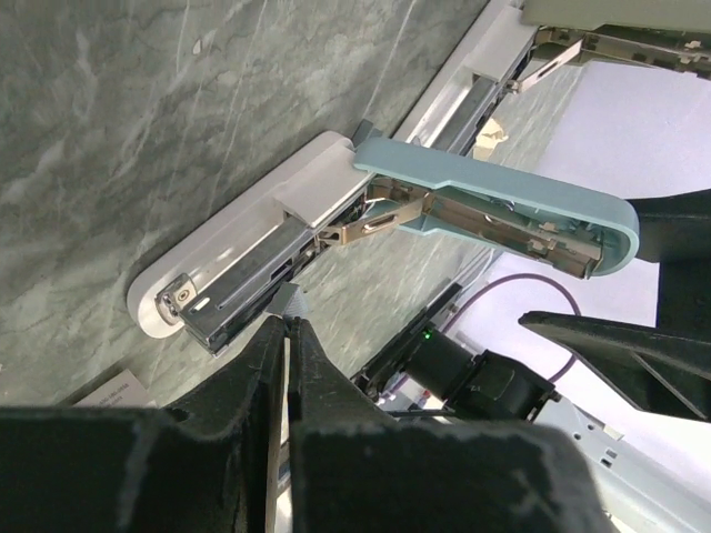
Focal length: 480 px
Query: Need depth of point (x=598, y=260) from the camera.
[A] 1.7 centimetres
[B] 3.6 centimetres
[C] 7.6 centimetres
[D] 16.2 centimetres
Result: [D]
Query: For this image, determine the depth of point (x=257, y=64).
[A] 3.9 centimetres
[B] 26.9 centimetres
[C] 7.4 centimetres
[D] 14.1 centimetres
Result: [D]
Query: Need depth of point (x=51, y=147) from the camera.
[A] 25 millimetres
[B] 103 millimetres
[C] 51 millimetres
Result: [B]
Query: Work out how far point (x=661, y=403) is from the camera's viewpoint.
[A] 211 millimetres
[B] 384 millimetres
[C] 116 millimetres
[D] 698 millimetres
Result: [A]
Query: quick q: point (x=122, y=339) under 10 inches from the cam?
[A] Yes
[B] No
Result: [A]
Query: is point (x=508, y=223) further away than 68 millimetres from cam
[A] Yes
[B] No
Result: [A]
